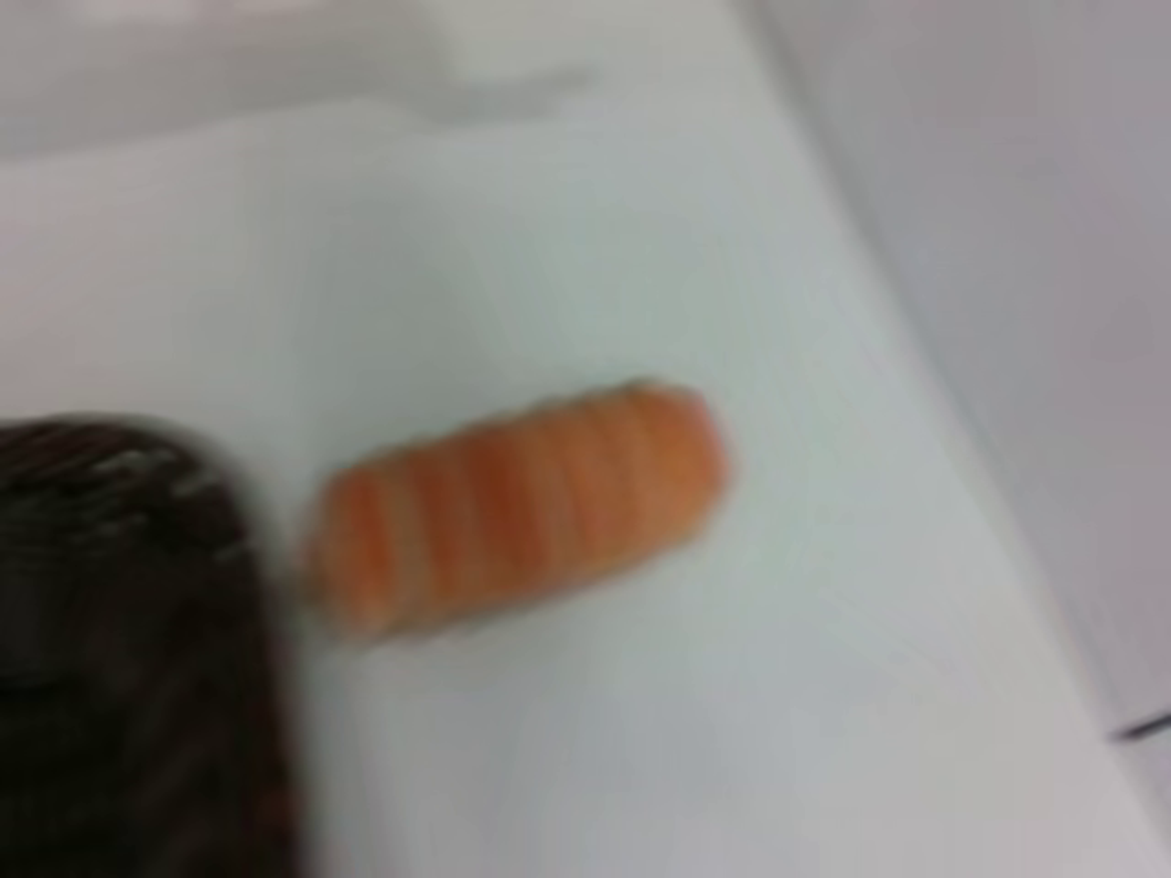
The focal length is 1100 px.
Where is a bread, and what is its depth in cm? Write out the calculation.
Pixel: (522, 503)
Opposite edges: (310, 566), (722, 450)
Size in the image = √((722 - 310)² + (566 - 450)²) = 428 px
Actual size ≈ 14.6 cm
Distance = focal length · actual size / size in the image = 1100 · 14.6 / 428 = 37.5 cm
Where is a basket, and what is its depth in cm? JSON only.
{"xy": [128, 641], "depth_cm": 34.7}
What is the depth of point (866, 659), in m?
0.394
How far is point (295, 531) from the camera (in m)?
0.375
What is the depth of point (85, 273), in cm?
40.5
